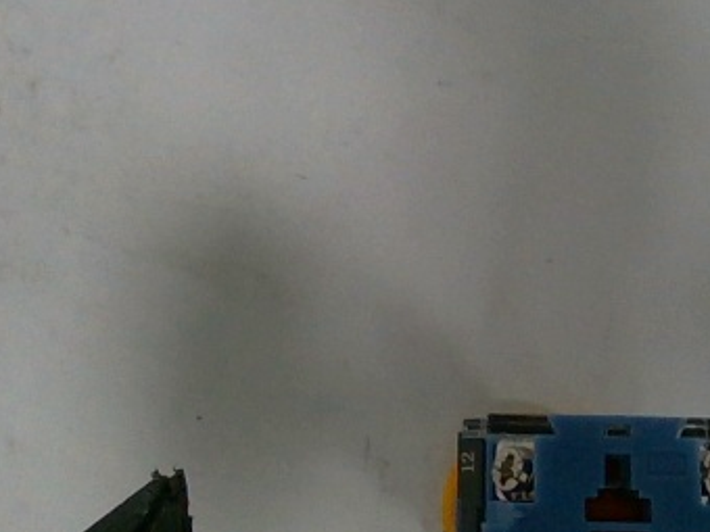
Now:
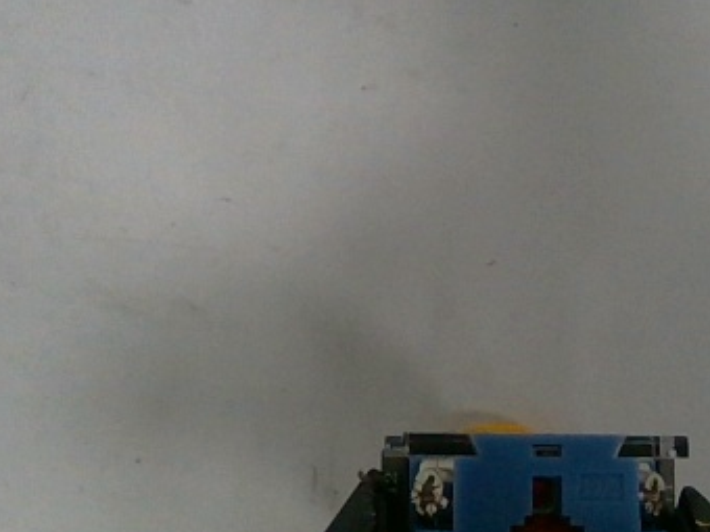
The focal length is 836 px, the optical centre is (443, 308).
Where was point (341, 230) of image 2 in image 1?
[409, 216]
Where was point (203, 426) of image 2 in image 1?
[264, 390]
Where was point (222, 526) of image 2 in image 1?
[276, 486]
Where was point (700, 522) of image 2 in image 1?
on the gripper
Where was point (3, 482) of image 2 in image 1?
[66, 427]
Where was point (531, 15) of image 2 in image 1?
[602, 30]
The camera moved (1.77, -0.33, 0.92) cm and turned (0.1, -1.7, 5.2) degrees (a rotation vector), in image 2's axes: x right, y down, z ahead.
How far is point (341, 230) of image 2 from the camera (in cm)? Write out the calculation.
In image 1: (409, 216)
Lens distortion: small
With the camera's turn undone = (409, 216) rotated by (-0.1, 1.7, -5.2) degrees = (426, 220)
Parallax in x = 426 - 341 = 85 px
Pixels from centre = 426 - 443 = -17 px
Depth = (focal length * move right - pixels from centre * move ahead) / parallax = (836 * 1.77 - (-17) * 0.92) / 85 = (1479.72 - (-15.64)) / 85 = 1495.36 / 85 = 17.6 cm
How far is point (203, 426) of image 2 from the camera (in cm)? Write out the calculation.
In image 1: (264, 390)
Lens distortion: small
With the camera's turn undone = (264, 390) rotated by (-0.1, 1.7, -5.2) degrees = (298, 406)
Parallax in x = 298 - 203 = 95 px
Pixels from centre = 298 - 443 = -145 px
Depth = (focal length * move right - pixels from centre * move ahead) / parallax = (836 * 1.77 - (-145) * 0.92) / 95 = (1479.72 - (-133.4)) / 95 = 1613.12 / 95 = 17.0 cm
